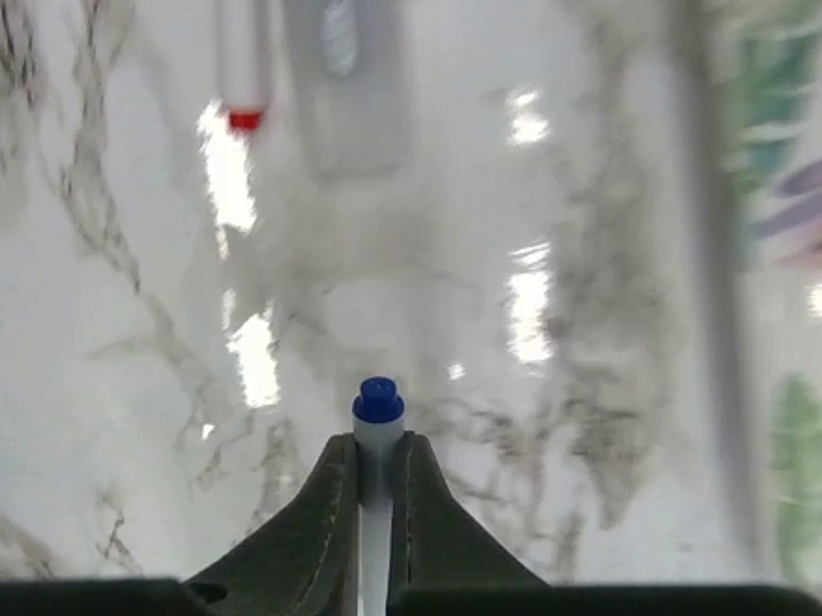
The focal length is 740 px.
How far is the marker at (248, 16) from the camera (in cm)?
16.0
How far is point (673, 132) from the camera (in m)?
0.170
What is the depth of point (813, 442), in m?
0.199
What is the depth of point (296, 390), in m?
0.198
